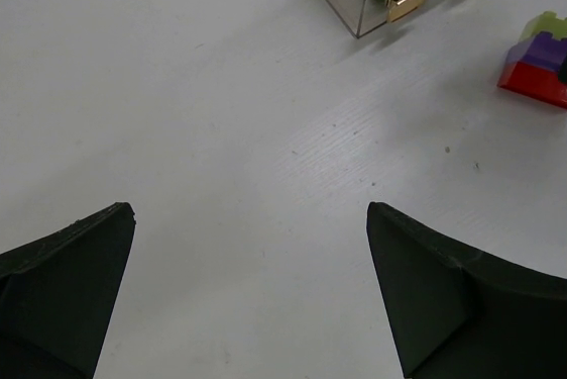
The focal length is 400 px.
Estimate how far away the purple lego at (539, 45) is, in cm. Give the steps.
Actual span ≈ 2.5 cm
Endpoints: (537, 66), (541, 33)
Span in the image = √((541 − 537)² + (66 − 33)²) = 33 px
Distance = focal length × actual span ÷ span in the image = 400 × 2.5 ÷ 33 = 30.3 cm
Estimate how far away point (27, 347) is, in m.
0.086
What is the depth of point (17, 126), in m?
0.390
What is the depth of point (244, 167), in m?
0.353
